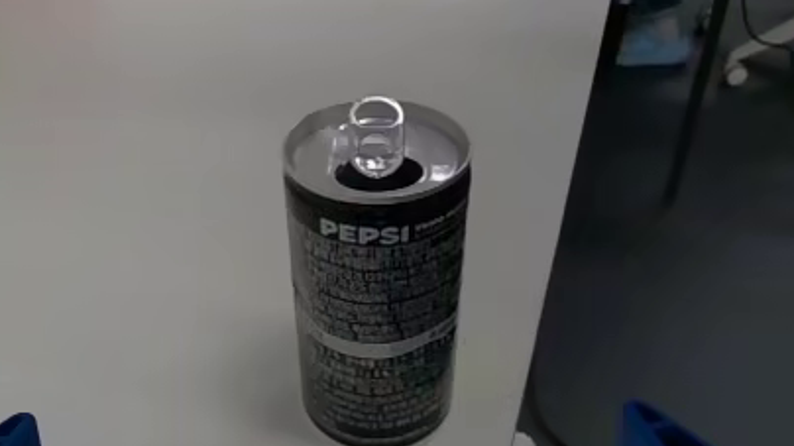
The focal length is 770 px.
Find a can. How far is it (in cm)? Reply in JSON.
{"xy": [378, 215], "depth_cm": 19.7}
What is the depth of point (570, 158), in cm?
39.6
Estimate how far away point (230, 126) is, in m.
0.43
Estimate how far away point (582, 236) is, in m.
1.61
